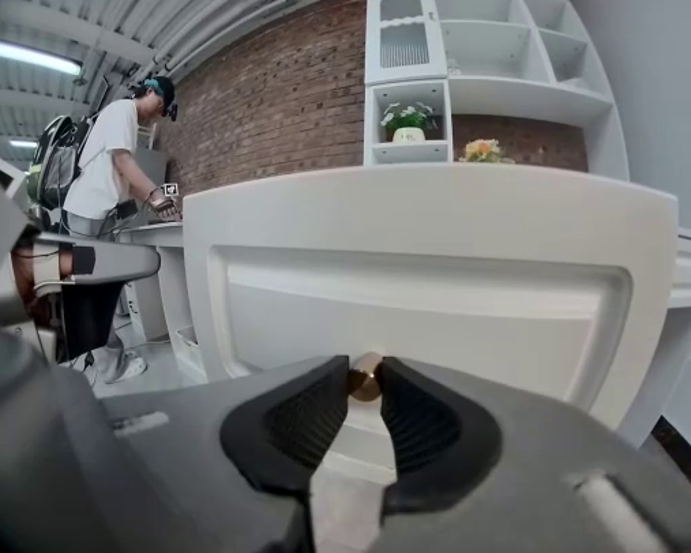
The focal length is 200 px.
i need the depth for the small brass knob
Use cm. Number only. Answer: 8.5
